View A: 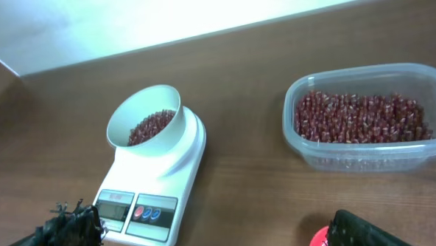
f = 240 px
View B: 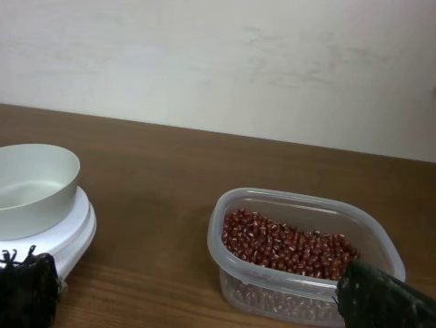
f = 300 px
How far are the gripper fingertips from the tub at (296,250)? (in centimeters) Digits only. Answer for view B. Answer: 21.0
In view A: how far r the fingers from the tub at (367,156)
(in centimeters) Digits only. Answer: 19.2
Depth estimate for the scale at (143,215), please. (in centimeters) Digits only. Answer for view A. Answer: 32.1
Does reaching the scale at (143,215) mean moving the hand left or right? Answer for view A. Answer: left
